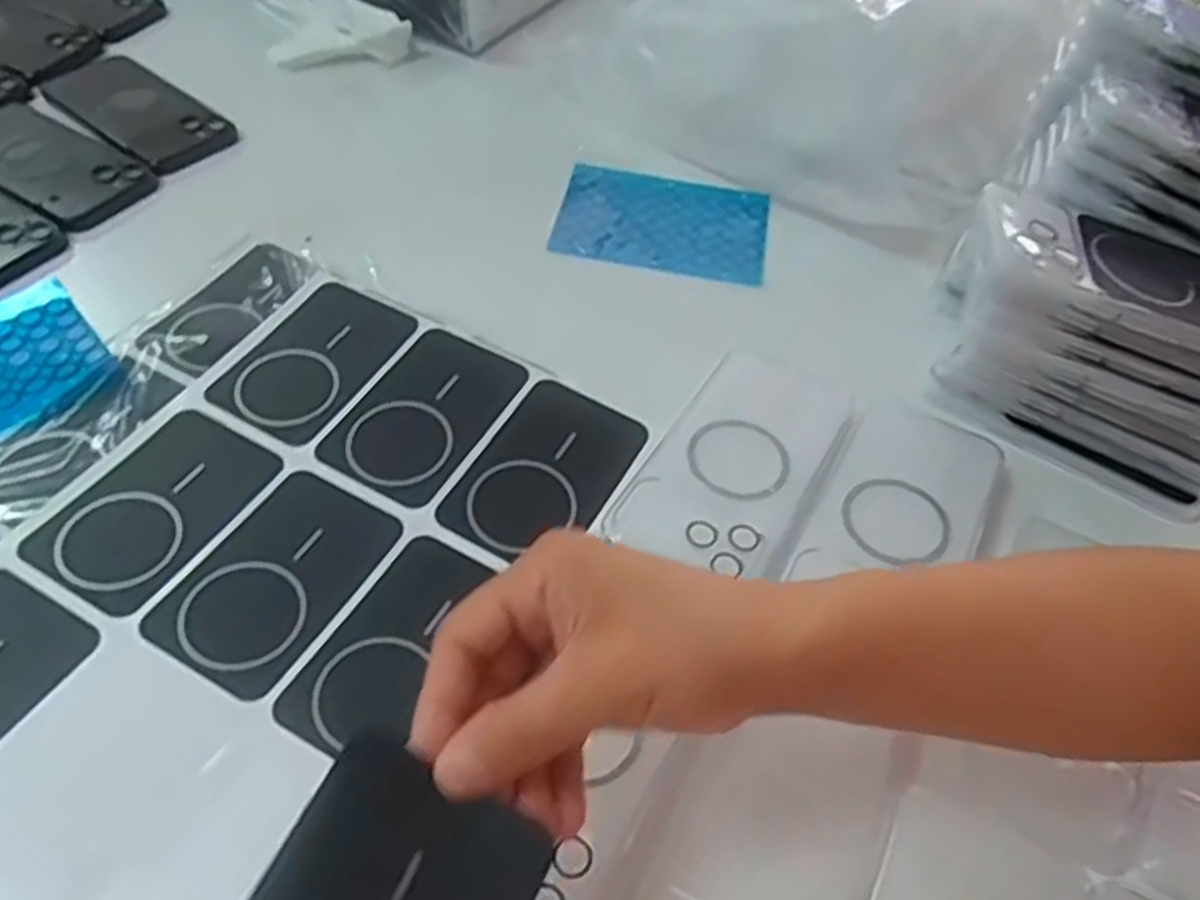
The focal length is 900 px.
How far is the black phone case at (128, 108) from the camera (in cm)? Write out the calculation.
Endpoints: (42, 86), (237, 138)
Actual size ≈ 14.8 cm
Apparent size = √((237 - 42)² + (138 - 86)²) = 202 px
Distance from the camera = focal length × actual size / apparent size = 900 × 14.8 / 202 = 65.9 cm
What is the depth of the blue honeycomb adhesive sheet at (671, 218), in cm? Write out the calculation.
Endpoints: (560, 205), (767, 241)
Actual size ≈ 14.6 cm
Apparent size = √((767 - 560)² + (241 - 205)²) = 210 px
Distance from the camera = focal length × actual size / apparent size = 900 × 14.6 / 210 = 62.6 cm
